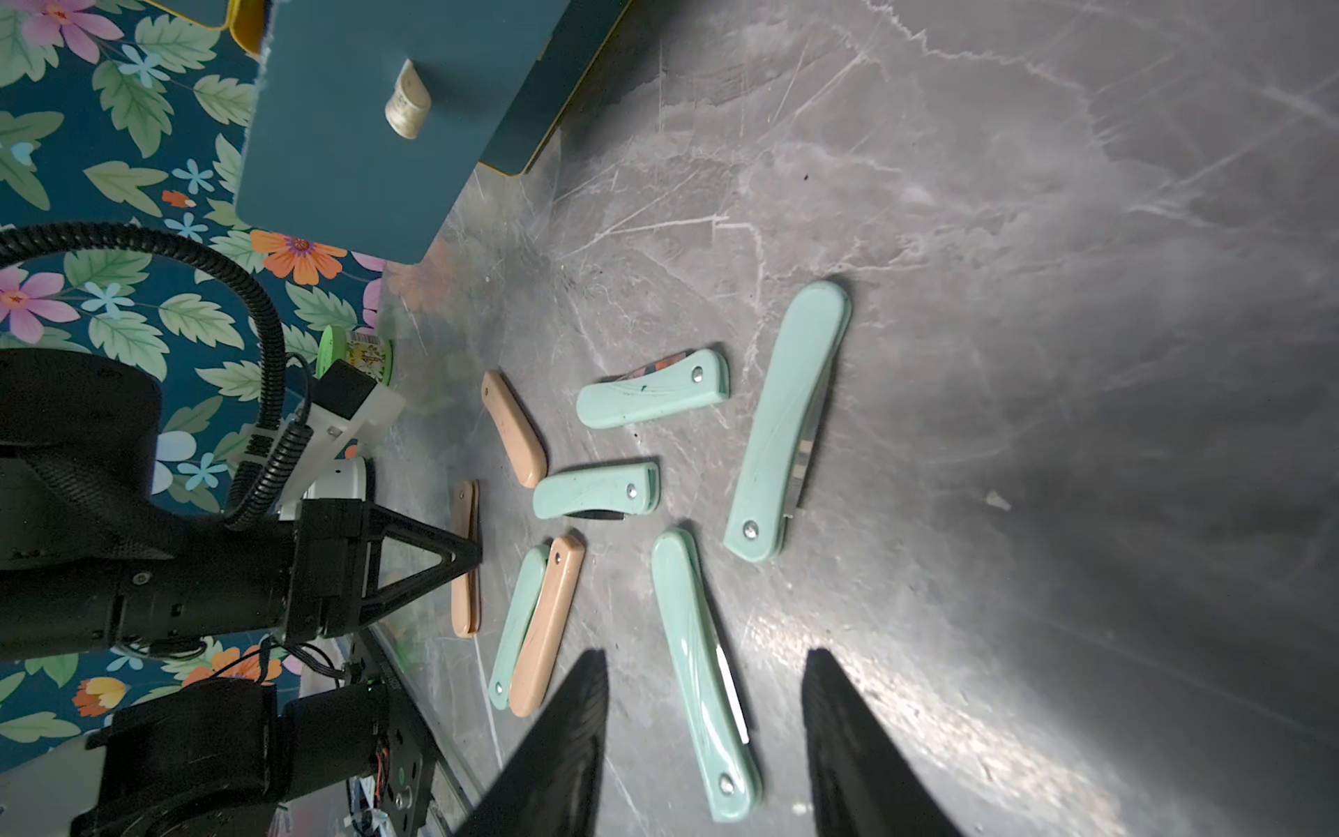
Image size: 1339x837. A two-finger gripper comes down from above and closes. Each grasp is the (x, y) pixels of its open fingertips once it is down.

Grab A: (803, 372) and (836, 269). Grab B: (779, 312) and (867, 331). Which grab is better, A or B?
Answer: B

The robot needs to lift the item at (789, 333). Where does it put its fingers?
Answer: [[750, 329], [895, 338]]

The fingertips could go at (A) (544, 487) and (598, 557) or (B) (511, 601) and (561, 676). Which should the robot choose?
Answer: B

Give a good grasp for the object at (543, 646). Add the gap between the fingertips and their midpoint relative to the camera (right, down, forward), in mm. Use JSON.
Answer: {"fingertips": [[508, 574], [576, 690]], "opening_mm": 87, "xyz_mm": [-85, 114, 263]}

